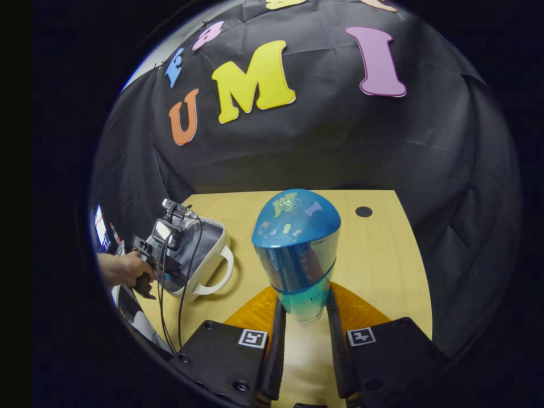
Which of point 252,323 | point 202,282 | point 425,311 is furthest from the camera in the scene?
point 202,282

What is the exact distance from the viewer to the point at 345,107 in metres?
0.507

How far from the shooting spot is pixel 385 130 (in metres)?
0.496

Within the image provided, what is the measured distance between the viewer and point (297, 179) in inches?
29.80

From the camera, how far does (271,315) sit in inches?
3.62

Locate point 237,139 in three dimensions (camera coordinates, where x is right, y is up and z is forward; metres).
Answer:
(-0.154, 0.313, 0.745)

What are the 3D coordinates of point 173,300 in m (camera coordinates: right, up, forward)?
(-0.298, -0.294, 0.410)

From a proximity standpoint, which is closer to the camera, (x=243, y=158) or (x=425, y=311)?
(x=425, y=311)

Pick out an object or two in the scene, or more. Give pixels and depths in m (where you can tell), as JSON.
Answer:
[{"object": "table", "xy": [390, 255], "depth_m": 0.364}, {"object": "bottle", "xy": [297, 249]}]

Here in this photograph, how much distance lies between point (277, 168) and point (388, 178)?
1.447 ft

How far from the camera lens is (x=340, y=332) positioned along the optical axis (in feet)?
0.220

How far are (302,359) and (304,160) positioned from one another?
0.693 m

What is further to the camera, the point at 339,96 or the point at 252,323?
the point at 339,96

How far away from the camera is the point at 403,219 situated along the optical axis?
1.496 ft

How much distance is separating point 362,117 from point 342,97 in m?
0.101

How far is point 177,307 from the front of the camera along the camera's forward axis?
1.256 ft

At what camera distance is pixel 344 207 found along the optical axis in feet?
1.919

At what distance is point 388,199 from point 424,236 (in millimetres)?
393
